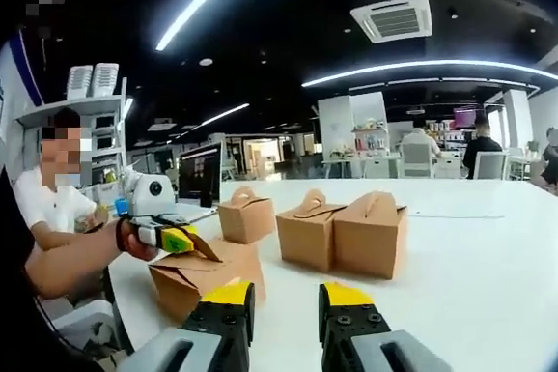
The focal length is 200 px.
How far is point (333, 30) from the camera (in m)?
2.145
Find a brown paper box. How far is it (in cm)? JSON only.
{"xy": [246, 216], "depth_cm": 42.1}
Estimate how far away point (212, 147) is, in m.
0.747
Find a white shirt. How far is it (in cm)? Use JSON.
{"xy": [418, 136], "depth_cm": 222.0}
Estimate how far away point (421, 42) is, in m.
2.039
